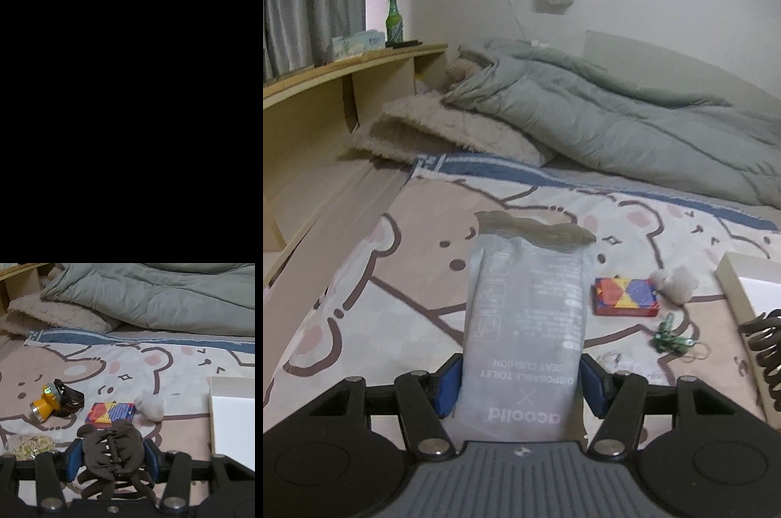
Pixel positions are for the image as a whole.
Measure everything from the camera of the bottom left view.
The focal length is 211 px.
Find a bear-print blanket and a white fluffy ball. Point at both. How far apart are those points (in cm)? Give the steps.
Bear-print blanket: at (139, 369), depth ≈ 54.1 cm
White fluffy ball: at (151, 405), depth ≈ 38.3 cm
Gap in the image plane ≈ 8.1 cm
Depth gap = 54.1 - 38.3 = 15.8 cm
Total distance = sqrt(gap in the image plane^2 + depth gap^2) = sqrt(8.1^2 + 15.8^2) = 17.8 cm
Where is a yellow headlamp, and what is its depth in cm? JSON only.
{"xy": [51, 402], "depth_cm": 44.4}
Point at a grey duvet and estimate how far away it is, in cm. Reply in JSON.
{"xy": [195, 291], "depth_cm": 70.8}
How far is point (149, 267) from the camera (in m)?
0.862
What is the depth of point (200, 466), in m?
0.086
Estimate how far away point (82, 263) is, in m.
0.730
